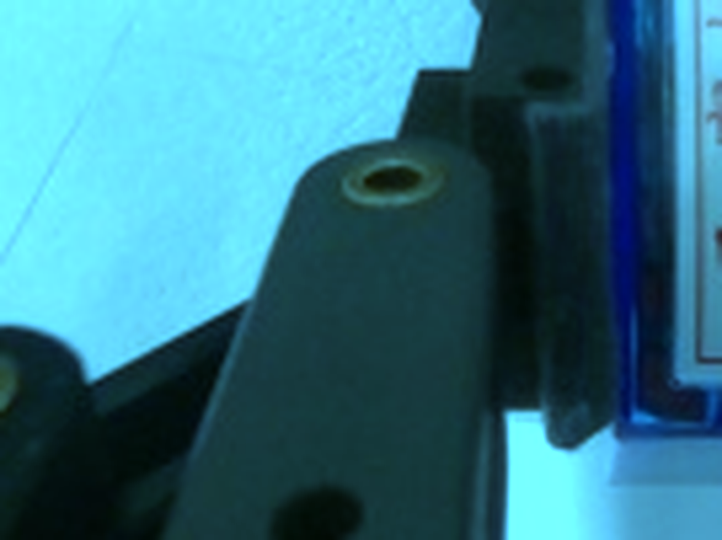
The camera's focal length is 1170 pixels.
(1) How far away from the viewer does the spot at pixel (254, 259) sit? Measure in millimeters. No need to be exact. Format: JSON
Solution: {"result_mm": 292}
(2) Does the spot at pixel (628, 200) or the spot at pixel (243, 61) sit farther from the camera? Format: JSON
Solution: {"result": "spot at pixel (243, 61)"}
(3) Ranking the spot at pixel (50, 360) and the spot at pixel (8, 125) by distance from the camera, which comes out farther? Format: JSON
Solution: {"result": "spot at pixel (8, 125)"}
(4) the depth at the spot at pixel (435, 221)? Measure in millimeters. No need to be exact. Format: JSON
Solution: {"result_mm": 77}
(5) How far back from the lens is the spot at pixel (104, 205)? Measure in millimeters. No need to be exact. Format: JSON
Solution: {"result_mm": 302}
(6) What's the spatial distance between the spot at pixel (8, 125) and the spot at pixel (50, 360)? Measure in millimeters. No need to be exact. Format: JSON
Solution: {"result_mm": 259}
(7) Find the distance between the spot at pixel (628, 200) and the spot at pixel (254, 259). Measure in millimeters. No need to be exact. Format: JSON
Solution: {"result_mm": 202}
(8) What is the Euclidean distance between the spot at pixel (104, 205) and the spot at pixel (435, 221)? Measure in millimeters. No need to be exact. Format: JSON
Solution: {"result_mm": 234}
